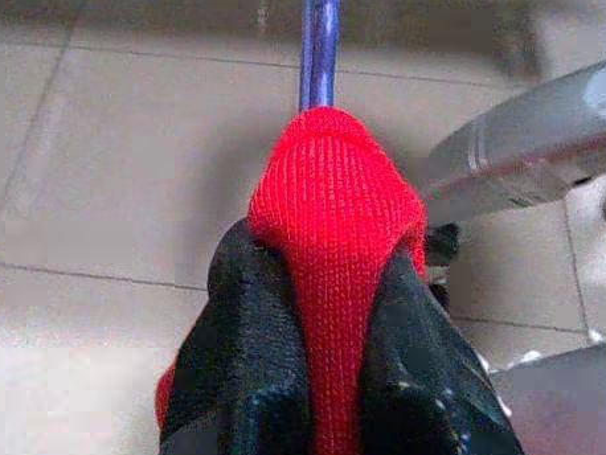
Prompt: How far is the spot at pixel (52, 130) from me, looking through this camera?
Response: 1.050 m or so.

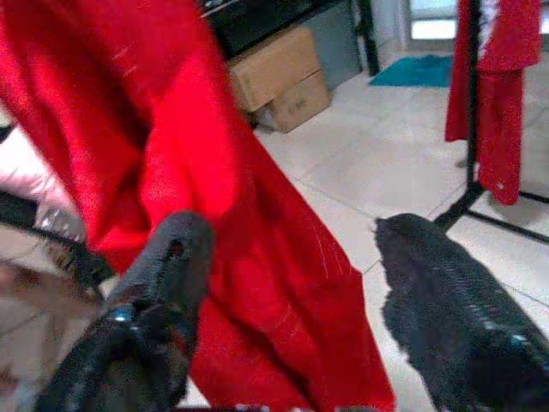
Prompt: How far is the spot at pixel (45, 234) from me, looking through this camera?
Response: 0.765 m or so.

